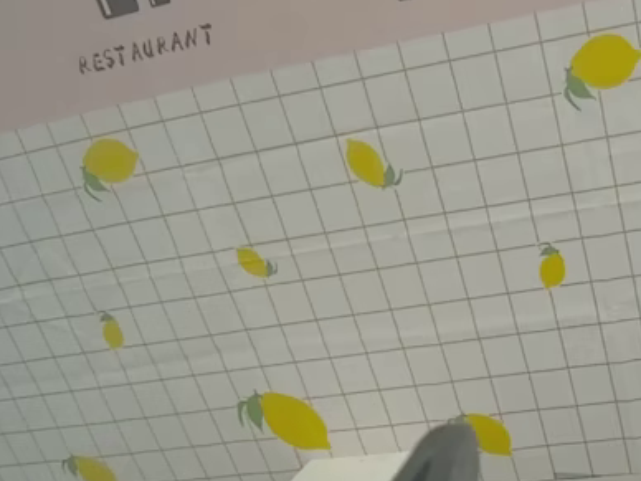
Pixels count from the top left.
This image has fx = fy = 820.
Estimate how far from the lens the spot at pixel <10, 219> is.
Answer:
1.148 m
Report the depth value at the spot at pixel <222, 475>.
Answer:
1.136 m
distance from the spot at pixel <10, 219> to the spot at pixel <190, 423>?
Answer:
0.316 m
